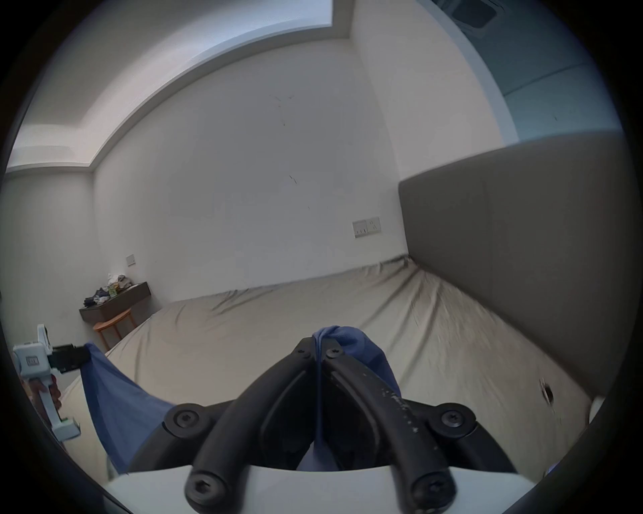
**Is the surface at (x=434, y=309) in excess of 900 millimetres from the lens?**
no

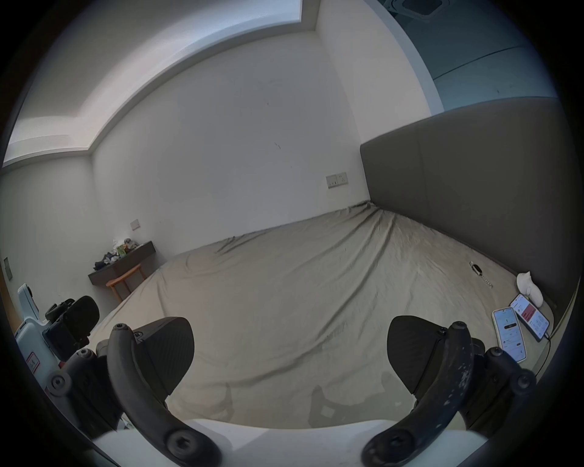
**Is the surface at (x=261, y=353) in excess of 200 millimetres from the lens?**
yes

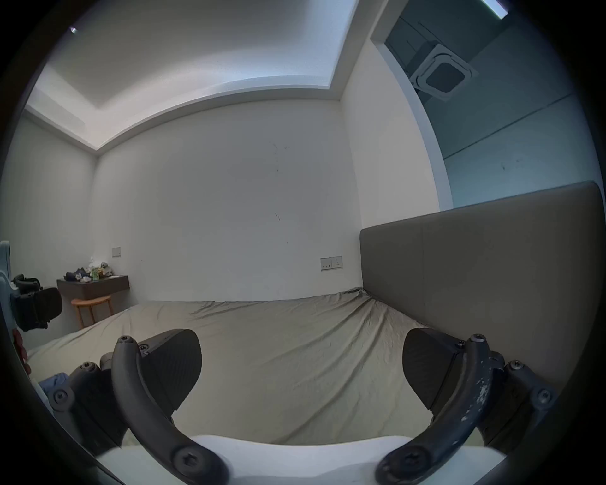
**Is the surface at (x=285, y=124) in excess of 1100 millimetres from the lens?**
yes

